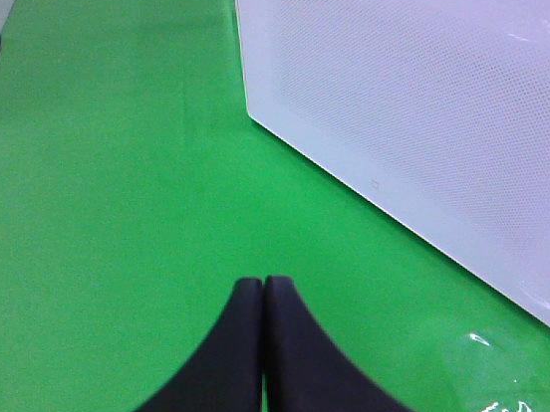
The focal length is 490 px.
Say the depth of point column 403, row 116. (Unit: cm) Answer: approximately 37.1 cm
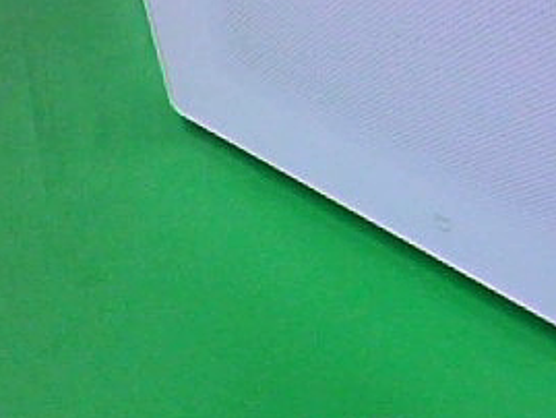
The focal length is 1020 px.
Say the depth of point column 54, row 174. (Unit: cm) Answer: approximately 52.6 cm
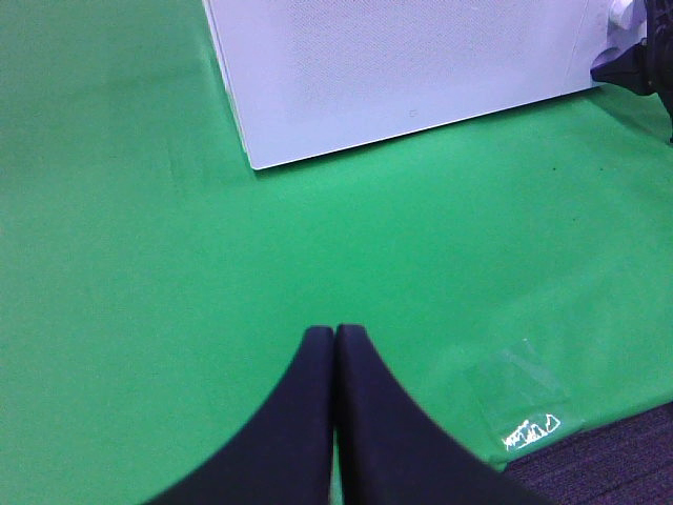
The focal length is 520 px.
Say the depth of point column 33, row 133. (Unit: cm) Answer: approximately 60.5 cm
